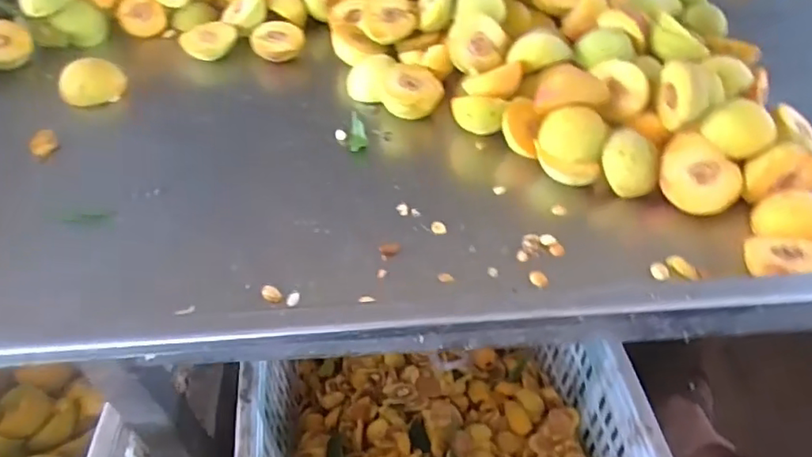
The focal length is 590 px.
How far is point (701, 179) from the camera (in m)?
0.510
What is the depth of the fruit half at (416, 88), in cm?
62.0
